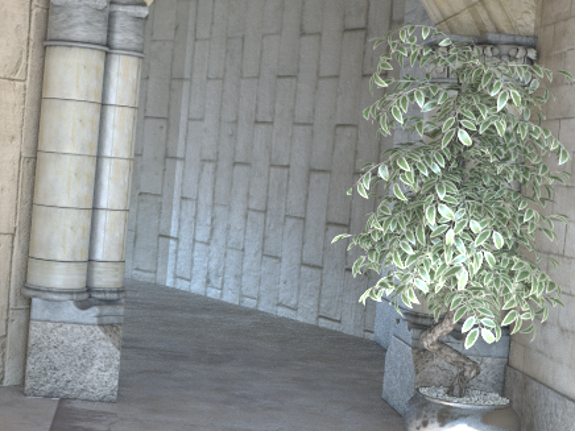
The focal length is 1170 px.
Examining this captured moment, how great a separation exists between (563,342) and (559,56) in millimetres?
1173

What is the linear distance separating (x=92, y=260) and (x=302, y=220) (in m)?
3.51

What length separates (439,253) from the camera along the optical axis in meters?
3.98

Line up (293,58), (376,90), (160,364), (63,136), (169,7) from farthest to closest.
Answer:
(169,7)
(293,58)
(376,90)
(160,364)
(63,136)

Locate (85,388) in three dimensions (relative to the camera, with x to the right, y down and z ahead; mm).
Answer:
(-871, 745, 4995)

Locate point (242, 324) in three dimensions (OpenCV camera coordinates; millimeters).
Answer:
(-312, 741, 7959)

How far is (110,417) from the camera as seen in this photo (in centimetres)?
473

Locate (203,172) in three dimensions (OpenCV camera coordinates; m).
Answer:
(-0.69, -0.36, 9.62)

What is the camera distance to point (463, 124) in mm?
3846

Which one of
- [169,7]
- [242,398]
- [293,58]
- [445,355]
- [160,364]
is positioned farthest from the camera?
[169,7]

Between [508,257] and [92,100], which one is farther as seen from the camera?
[92,100]

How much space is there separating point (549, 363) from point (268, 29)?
4.80m

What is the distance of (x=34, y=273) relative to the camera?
4.98 m

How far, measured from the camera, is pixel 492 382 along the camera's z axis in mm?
5235

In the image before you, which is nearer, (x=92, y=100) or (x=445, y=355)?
(x=445, y=355)

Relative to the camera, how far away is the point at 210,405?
518 centimetres

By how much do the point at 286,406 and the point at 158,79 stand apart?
5.34 metres

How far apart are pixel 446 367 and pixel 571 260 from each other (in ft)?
2.79

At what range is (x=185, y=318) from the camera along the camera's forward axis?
26.3ft

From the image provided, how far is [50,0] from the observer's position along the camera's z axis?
4.90 metres

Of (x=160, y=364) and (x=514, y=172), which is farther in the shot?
(x=160, y=364)

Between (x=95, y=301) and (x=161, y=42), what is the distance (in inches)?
211

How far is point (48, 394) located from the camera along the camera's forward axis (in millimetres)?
4973
